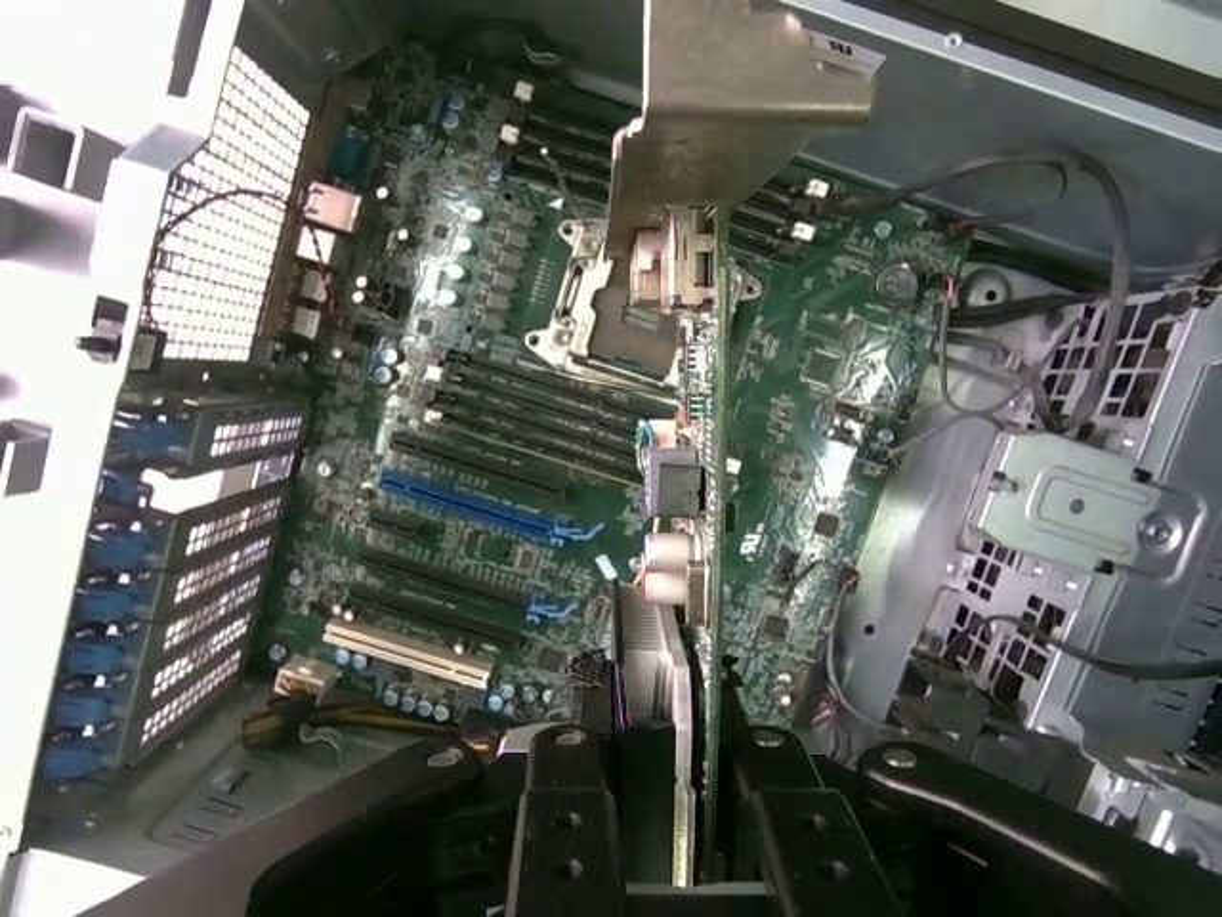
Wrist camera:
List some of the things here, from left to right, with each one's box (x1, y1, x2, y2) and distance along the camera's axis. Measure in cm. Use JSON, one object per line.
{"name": "black cable", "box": [239, 693, 498, 749], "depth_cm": 32.7}
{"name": "green motherboard", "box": [262, 44, 966, 724], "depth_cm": 38.1}
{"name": "black cable", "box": [437, 17, 563, 69], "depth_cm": 33.0}
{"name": "black cable", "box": [827, 151, 1075, 227], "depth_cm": 27.0}
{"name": "black cable", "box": [943, 615, 1222, 680], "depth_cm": 30.5}
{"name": "black cable", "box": [949, 292, 1090, 329], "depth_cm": 38.4}
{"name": "black cable", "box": [966, 235, 1107, 294], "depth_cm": 38.3}
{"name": "black cable", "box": [1067, 155, 1132, 430], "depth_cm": 29.9}
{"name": "black cable", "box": [1191, 260, 1222, 308], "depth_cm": 32.7}

